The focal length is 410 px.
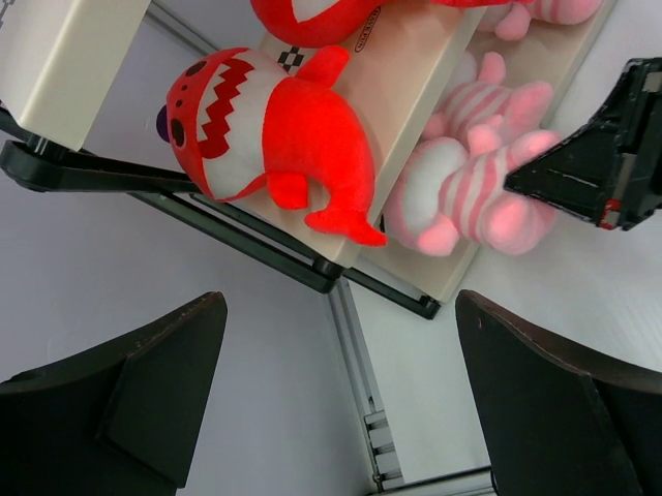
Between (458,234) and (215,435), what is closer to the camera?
(458,234)

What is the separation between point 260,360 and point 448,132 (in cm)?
34.4

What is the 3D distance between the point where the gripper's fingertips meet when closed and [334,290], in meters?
0.482

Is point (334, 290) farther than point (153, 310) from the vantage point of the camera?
Yes

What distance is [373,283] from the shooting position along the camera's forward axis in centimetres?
47.5

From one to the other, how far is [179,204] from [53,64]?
167 mm

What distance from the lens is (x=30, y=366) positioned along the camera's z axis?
30.7 centimetres

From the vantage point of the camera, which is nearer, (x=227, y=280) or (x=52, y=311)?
(x=52, y=311)

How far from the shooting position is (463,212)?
34.3 cm

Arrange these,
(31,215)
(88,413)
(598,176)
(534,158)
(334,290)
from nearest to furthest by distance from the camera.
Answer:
1. (88,413)
2. (598,176)
3. (534,158)
4. (31,215)
5. (334,290)

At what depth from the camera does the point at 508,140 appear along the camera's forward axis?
40.5 cm

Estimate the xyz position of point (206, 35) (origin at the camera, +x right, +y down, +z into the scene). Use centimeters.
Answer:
(-21.9, -35.9, 67.5)

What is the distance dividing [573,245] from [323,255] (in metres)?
0.276

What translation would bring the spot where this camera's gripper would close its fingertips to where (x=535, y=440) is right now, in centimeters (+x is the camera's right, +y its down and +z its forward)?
(4.3, 2.3, -6.1)

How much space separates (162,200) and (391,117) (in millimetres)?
186

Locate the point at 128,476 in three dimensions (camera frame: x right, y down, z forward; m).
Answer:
(-0.043, 0.048, 0.083)

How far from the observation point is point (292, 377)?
518 mm

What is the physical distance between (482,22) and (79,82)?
0.469m

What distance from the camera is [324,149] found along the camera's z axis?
278mm

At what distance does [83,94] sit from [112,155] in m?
0.348

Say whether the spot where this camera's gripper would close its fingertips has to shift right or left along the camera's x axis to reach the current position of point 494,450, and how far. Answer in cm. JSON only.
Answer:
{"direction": "right", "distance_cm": 4.3}

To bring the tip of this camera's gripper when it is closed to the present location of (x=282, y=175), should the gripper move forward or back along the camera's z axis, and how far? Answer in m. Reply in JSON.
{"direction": "forward", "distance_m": 0.157}

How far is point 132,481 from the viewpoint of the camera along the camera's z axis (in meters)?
0.085

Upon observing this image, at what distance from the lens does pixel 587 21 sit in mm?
438

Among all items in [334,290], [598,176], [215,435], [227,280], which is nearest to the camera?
[598,176]

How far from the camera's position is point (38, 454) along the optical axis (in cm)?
6.1

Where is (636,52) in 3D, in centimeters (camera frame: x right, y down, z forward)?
(32.0, -20.9, 42.6)
